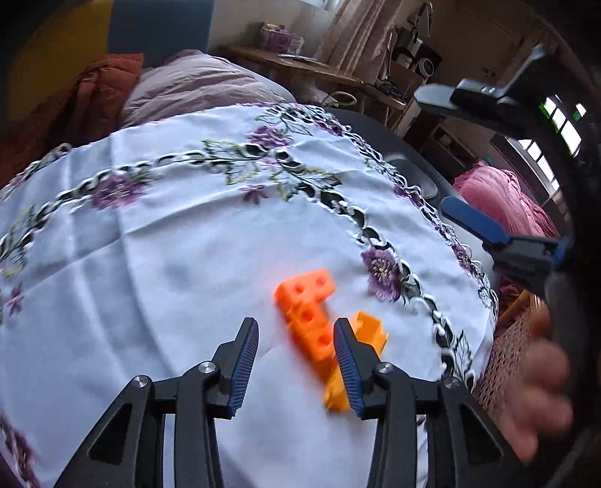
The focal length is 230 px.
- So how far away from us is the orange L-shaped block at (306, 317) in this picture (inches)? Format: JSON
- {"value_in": 6.0}
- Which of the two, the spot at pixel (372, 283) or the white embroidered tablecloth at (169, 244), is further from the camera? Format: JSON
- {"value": "spot at pixel (372, 283)"}
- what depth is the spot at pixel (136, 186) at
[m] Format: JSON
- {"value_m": 0.183}
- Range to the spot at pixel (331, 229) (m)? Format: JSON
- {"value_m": 0.231}
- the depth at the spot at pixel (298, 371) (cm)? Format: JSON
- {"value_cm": 14.6}
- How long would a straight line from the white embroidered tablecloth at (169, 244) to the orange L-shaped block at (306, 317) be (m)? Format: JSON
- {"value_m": 0.121}
